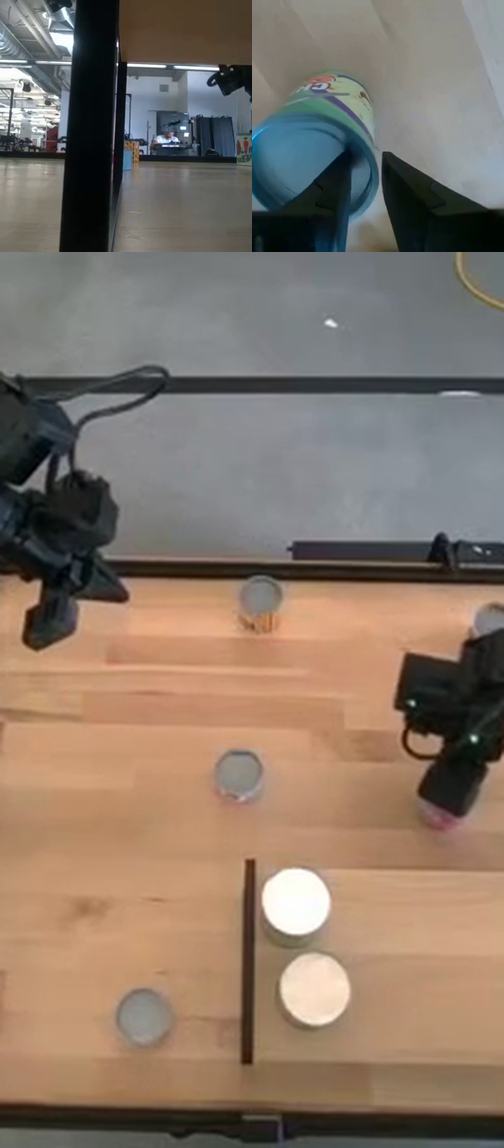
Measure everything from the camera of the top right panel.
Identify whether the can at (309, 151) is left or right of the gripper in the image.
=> left
